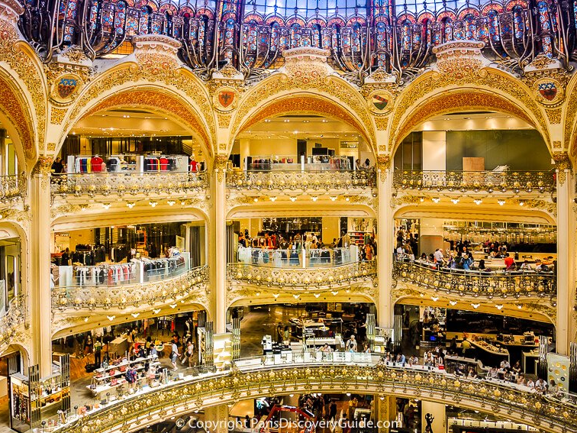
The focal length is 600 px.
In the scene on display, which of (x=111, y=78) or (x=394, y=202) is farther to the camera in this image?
(x=394, y=202)

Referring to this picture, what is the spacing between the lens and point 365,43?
29.4 meters

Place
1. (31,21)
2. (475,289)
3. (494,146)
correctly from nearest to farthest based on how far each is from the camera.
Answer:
(31,21) < (475,289) < (494,146)

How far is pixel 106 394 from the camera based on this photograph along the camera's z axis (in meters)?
24.6

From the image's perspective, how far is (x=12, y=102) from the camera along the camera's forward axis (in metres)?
22.8

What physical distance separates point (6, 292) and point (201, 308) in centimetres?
956

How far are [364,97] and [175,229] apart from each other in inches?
504

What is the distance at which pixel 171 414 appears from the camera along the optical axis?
86.5ft

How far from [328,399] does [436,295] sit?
850 centimetres

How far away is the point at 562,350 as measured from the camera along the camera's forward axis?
88.1 feet

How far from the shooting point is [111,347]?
3035cm

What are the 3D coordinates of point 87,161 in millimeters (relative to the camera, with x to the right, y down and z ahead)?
(-8779, -2399, 26179)

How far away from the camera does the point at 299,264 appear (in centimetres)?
3046

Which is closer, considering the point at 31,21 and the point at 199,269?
the point at 31,21

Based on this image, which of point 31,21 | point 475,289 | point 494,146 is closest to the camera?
point 31,21

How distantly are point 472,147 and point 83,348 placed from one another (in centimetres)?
2390

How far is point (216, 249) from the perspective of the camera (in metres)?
29.9

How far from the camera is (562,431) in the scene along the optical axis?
24.4 metres

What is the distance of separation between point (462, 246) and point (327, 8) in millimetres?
15230

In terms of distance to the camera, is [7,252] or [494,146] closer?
[7,252]

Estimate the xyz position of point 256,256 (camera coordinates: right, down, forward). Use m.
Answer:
(-1.66, 2.07, 30.63)

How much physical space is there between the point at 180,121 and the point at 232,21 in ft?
17.9

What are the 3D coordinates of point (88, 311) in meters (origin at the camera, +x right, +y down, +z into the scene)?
(-8.41, 4.02, 25.28)
